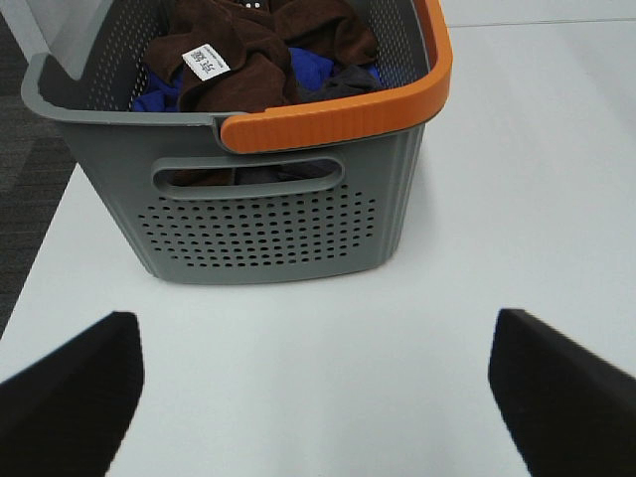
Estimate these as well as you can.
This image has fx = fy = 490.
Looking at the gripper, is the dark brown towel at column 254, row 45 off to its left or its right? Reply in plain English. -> Left!
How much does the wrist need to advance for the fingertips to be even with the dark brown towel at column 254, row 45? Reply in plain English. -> Approx. 14.2 inches.
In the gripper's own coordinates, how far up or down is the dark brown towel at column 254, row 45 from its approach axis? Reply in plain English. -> The dark brown towel at column 254, row 45 is 2.4 inches up.
